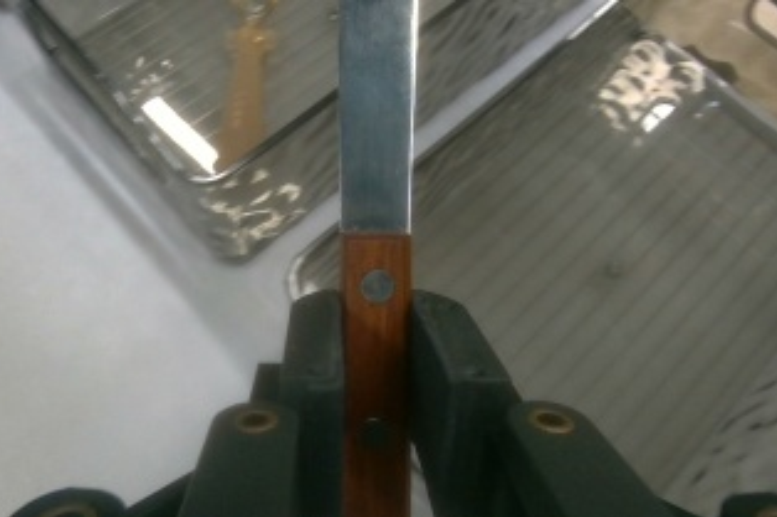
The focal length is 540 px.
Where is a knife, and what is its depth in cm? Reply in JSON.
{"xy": [379, 251], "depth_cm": 8.3}
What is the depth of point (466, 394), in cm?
7.0
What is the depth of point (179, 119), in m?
0.255
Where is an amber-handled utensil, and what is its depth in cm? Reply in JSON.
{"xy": [243, 100], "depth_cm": 25.8}
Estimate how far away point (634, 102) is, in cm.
26.7
